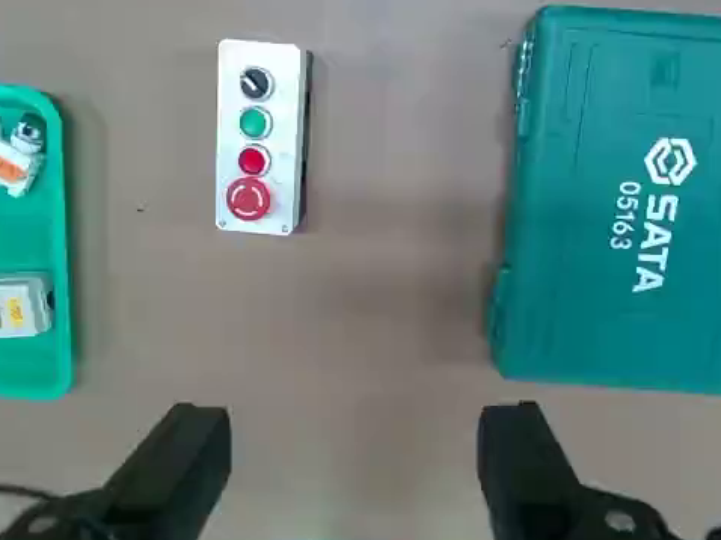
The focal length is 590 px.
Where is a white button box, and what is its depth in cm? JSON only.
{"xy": [228, 133], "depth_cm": 51.5}
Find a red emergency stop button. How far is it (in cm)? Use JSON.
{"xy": [248, 199], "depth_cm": 51.9}
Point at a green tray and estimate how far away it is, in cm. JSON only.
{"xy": [0, 383], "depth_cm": 64.7}
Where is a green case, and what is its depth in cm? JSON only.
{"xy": [617, 353], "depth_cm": 55.1}
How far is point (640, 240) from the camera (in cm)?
52.5
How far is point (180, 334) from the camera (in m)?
0.640
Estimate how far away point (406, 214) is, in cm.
59.9
